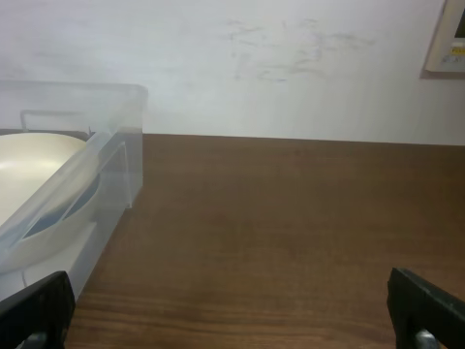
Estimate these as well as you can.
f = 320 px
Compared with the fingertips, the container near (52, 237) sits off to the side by 13 centimetres to the left.
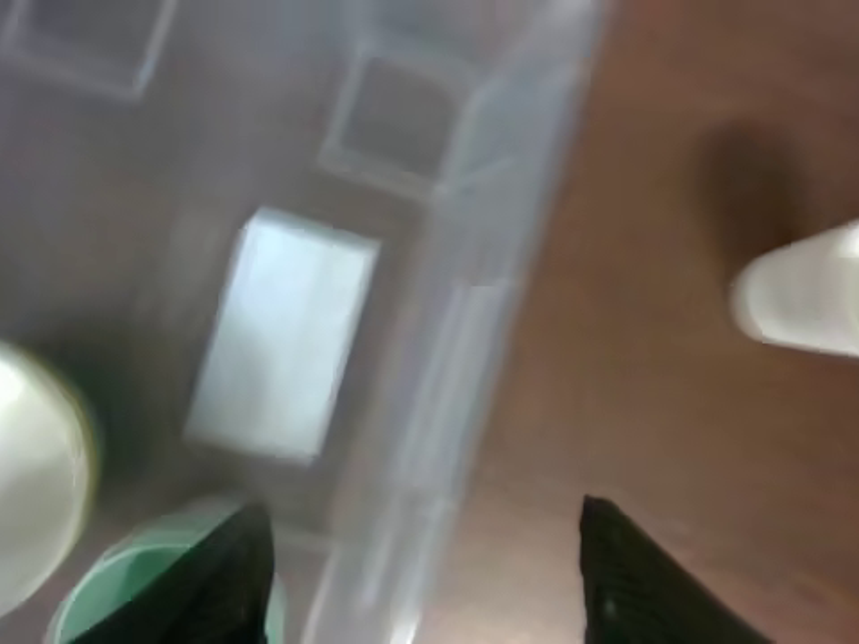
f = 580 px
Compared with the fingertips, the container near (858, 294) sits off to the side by 23 centimetres to the right.
